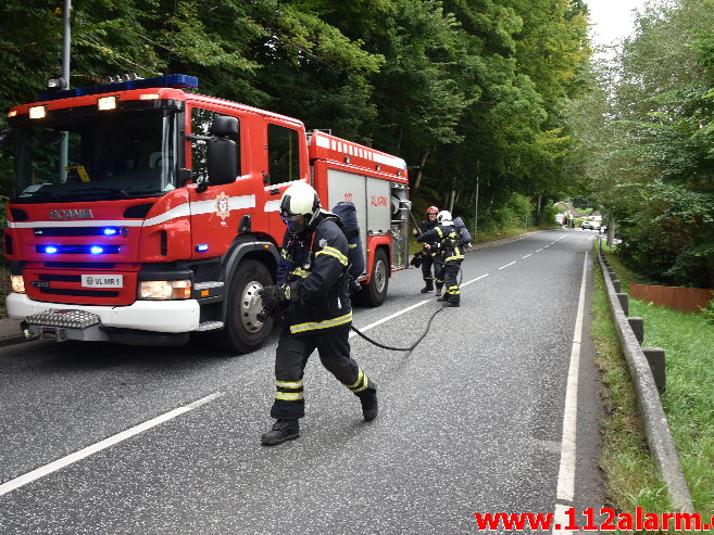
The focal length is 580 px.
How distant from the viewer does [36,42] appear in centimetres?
836

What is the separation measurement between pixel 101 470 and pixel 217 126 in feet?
10.9

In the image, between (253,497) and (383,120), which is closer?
(253,497)

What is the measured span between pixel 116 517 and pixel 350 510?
49.0 inches

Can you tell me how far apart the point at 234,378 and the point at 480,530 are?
321cm

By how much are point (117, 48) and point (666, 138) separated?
1237cm

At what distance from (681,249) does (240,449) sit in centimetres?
1835

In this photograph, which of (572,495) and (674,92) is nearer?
(572,495)

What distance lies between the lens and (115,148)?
585cm

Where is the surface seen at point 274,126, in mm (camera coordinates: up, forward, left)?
(1731, 7103, 1013)

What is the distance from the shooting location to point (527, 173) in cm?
3733

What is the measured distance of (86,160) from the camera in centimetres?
602

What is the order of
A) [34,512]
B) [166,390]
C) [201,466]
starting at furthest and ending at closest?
[166,390] → [201,466] → [34,512]

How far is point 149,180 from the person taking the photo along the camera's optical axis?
561 centimetres

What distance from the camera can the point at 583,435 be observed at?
4397mm

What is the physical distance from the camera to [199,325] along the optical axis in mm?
5708

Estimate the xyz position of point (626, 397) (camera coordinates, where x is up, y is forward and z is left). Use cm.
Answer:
(-115, 515, -237)

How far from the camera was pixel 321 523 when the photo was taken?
9.96 feet

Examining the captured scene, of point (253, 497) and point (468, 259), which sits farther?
point (468, 259)

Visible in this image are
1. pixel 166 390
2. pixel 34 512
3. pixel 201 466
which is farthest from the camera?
pixel 166 390

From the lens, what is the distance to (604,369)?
20.8 ft

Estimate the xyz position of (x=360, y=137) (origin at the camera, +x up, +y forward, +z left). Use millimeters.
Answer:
(4507, 20082, -109)

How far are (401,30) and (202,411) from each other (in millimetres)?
19120
